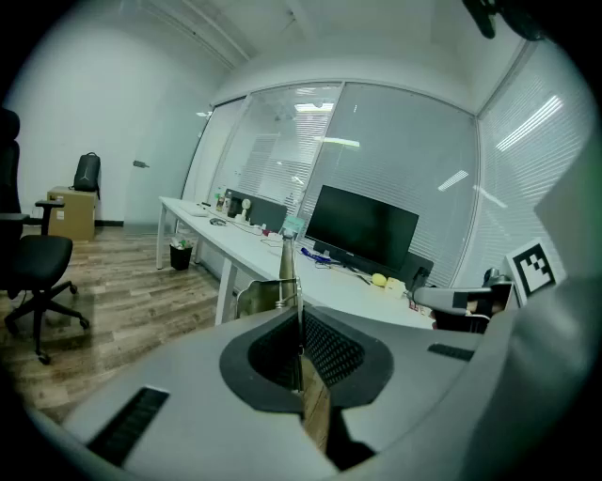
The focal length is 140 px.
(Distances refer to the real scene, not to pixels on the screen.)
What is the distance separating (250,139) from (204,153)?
3.120 feet

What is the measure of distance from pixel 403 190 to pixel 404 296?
2.269ft

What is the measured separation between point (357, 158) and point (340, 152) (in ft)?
0.46

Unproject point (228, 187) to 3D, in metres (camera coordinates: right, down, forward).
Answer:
(-0.823, -0.586, 1.459)

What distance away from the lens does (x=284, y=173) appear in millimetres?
1175

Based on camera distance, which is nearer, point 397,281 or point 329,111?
point 397,281

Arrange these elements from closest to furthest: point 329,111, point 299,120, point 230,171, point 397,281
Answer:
point 397,281 < point 329,111 < point 299,120 < point 230,171

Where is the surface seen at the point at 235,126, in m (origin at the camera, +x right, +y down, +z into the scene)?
(-0.819, -1.423, 1.420)

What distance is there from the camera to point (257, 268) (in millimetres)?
502

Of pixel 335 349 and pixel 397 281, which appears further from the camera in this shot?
pixel 397 281

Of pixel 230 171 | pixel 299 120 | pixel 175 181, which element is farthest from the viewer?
pixel 175 181

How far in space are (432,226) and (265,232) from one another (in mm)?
1180

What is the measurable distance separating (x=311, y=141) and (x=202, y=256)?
183.2cm

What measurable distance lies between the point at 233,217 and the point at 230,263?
77.1 cm

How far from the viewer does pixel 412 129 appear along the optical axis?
2.488ft

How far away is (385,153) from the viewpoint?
855mm

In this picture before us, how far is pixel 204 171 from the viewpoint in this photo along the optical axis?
1661 mm

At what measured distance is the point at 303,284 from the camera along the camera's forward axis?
49.6cm

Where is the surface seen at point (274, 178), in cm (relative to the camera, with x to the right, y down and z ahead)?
(-24.1, -55.5, 122.1)

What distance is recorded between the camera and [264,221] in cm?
117.3

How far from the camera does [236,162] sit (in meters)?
1.42

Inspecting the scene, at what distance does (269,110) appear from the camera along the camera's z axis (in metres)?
1.24

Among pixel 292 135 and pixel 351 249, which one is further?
pixel 292 135
